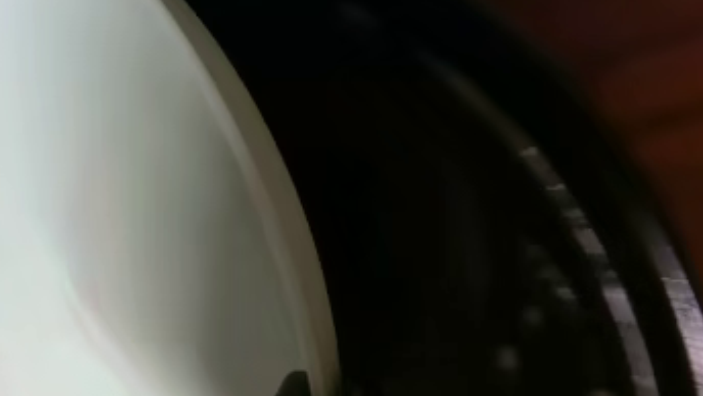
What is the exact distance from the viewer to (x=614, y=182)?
0.665 ft

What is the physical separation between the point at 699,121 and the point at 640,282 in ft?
0.18

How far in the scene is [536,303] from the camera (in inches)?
8.00

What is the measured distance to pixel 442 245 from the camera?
7.96 inches

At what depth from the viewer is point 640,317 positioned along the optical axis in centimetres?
20.4

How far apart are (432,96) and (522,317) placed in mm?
72

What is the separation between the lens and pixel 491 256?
0.20 meters

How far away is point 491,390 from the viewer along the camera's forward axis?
203 millimetres

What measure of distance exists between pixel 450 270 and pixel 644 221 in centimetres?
6.0

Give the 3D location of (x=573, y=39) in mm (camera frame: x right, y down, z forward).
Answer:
(69, -49, 208)

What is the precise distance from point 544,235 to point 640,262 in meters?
0.03

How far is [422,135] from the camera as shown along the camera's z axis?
0.659 ft

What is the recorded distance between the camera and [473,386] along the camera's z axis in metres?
0.20

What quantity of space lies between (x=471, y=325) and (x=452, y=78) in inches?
2.94

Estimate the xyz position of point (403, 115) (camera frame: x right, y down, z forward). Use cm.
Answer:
(1.5, -2.5, 20.0)

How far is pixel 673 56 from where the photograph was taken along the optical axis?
0.21 meters

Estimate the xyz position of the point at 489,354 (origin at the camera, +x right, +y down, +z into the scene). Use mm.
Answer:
(41, 47, 203)

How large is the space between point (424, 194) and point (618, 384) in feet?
0.27
